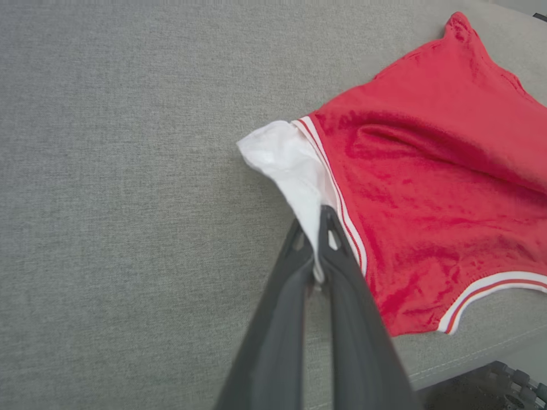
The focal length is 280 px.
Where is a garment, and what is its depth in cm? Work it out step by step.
Pixel: (467, 184)
Edge pixels: (386, 68), (535, 288)
Size in the image = sqrt((535 - 386)^2 + (288 - 68)^2) = 266 px
Actual size: about 23.5 cm
Depth = focal length * actual size / size in the image = 280 * 23.5 / 266 = 24.7 cm
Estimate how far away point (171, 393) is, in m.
0.147
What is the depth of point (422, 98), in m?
0.253
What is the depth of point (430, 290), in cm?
19.6
